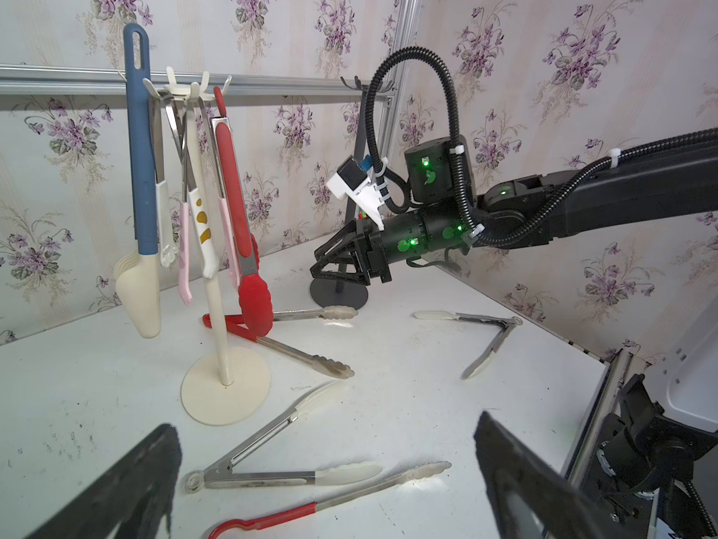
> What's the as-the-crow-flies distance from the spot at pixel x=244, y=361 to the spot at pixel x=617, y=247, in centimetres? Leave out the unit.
78.5
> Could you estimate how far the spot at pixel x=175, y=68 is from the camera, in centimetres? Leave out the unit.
51.0
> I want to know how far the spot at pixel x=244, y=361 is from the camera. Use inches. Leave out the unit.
20.3
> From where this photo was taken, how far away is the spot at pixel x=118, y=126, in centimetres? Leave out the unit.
47.9
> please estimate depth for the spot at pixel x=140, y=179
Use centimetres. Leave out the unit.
25.6
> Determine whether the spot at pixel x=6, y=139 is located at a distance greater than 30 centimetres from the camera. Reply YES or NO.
YES
